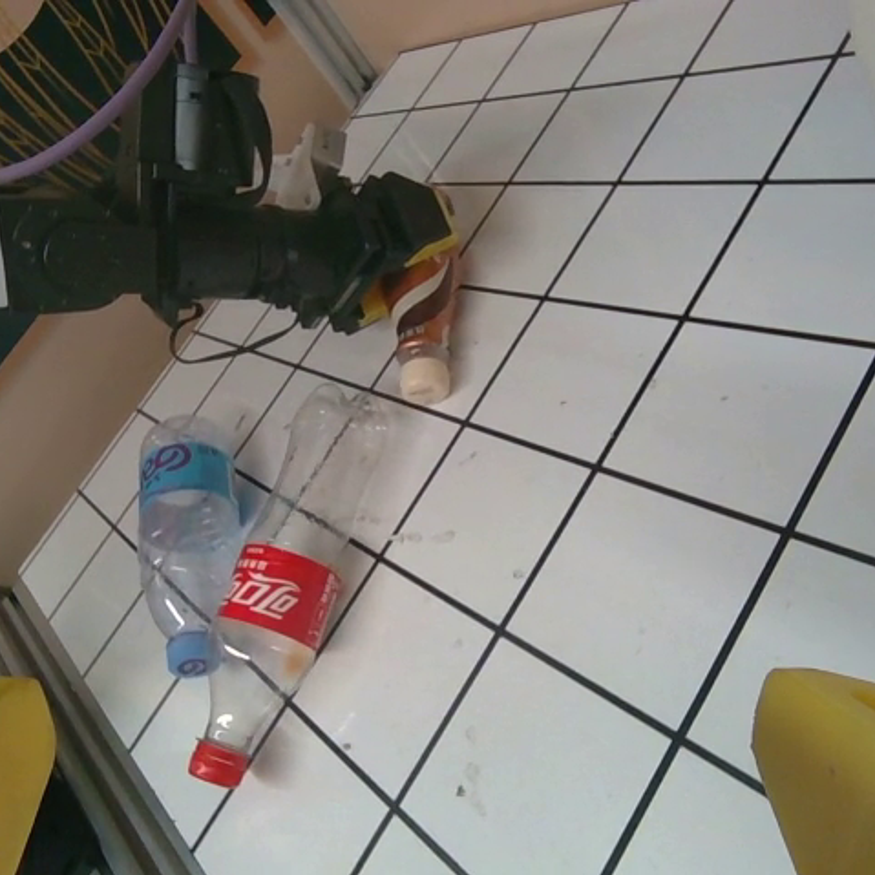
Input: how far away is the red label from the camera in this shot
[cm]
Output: 40.1 centimeters
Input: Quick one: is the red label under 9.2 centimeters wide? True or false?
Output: true
